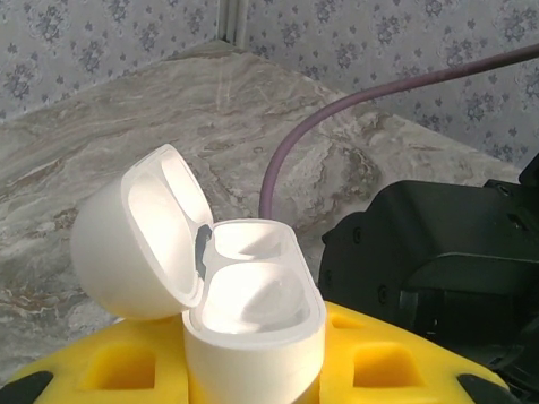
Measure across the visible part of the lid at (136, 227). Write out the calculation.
Actual size ≈ 2.0 cm
Endpoints: (107, 184), (189, 307)
Apparent size = √((189 - 107)² + (307 - 184)²) = 148 px
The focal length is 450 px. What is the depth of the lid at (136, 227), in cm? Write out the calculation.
Depth = focal length × actual size / apparent size = 450 × 2.0 / 148 = 6.1 cm
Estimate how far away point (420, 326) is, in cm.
14.8
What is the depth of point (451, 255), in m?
0.136
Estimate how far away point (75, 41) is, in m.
0.630
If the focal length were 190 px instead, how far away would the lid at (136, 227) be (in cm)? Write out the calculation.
Depth = focal length × actual size / apparent size = 190 × 2.0 / 148 = 2.6 cm
